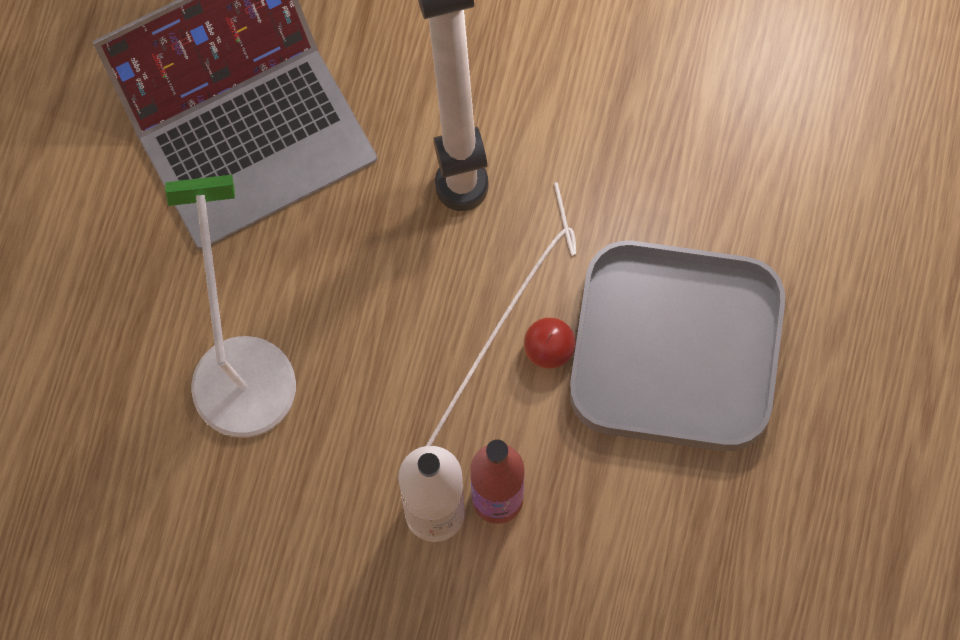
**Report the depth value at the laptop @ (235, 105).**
3.70m

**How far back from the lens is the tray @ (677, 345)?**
3.59m

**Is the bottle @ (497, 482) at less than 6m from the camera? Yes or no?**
yes

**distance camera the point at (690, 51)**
3.73m

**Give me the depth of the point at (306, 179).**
3.66m

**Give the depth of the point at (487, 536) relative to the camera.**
3.51m

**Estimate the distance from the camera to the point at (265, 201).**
3.65m

